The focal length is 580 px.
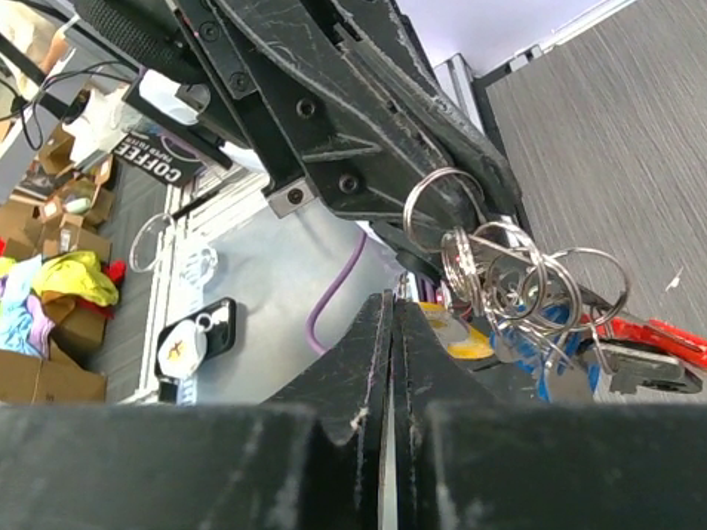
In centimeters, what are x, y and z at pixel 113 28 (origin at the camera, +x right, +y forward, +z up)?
(-10.6, 26.1, 10.5)

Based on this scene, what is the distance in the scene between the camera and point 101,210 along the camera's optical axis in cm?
309.8

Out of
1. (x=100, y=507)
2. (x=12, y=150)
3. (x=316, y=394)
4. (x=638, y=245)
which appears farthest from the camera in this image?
(x=12, y=150)

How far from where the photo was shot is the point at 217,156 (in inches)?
22.44

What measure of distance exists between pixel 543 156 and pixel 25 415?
59.5 centimetres

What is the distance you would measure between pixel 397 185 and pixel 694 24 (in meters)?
0.515

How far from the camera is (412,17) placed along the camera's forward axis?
0.673m

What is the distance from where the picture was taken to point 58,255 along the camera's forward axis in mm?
2677

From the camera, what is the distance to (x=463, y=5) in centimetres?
66.1

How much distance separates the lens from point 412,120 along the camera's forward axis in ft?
0.495

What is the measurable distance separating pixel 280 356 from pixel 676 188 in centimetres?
46.1

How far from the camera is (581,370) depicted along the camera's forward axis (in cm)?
13.0

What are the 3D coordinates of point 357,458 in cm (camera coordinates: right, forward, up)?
(0.0, 4.9, -1.6)

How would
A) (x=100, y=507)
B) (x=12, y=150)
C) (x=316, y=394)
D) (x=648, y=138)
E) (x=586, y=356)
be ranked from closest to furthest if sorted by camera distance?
(x=100, y=507), (x=316, y=394), (x=586, y=356), (x=648, y=138), (x=12, y=150)

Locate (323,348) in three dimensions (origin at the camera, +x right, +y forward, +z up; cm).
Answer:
(-3.2, 66.1, -9.3)

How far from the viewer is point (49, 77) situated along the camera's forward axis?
0.649m

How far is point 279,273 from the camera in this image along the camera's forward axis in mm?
766

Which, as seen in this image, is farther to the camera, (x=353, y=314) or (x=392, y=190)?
(x=353, y=314)

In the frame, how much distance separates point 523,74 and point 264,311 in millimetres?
428

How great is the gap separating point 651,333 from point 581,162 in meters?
0.458

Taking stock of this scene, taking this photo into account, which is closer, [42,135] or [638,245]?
[638,245]

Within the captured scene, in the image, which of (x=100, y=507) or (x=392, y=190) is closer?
(x=100, y=507)

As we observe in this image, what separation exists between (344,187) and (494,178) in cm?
7.3
